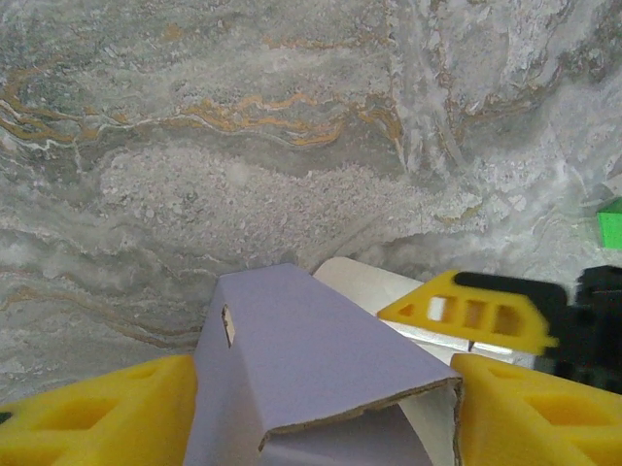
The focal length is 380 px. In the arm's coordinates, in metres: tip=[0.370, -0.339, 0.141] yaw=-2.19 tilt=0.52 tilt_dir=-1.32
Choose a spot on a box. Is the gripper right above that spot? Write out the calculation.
Box: pixel (309, 382)
Going straight down, the gripper lands at: (321, 376)
Error right in the image ≈ -0.005 m
Error up in the image ≈ 0.002 m
Image right, in the arm's axes = (cos(yaw), sin(yaw)) = (cos(-2.19), sin(-2.19)) = (-0.580, -0.814)
Image up, in the arm's axes = (-sin(yaw), cos(yaw)) = (0.814, -0.580)
Move = error right · image right + error up · image up = -0.005 · (-0.580, -0.814) + 0.002 · (0.814, -0.580) = (0.005, 0.003) m
Goal = tip + move = (0.370, -0.339) + (0.005, 0.003) = (0.375, -0.336) m
Distance to move = √(0.005² + 0.003²) = 0.006 m
Lined up (within 0.02 m)? 0.006 < 0.02, so yes
